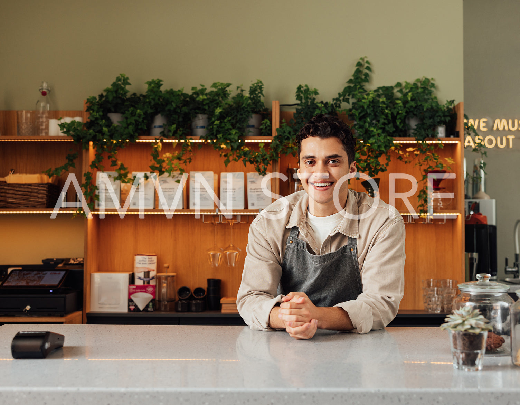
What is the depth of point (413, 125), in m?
3.15
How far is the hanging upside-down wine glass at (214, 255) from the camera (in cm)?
332.2
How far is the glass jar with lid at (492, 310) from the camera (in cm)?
109.5
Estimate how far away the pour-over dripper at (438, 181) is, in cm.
320.5
